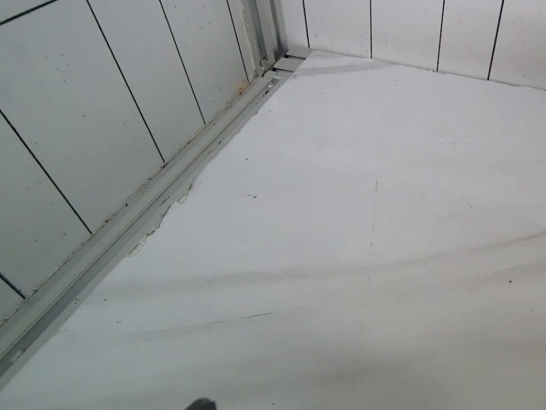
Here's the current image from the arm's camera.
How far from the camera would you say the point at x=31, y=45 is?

0.298 m.

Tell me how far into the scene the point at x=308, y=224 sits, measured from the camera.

0.258 m.

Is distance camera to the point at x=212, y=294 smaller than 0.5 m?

Yes.

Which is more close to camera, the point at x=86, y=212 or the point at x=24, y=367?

The point at x=24, y=367.

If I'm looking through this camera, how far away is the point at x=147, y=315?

0.241 m.

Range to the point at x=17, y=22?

0.289 m.

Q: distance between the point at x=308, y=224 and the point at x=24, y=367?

0.148 m.

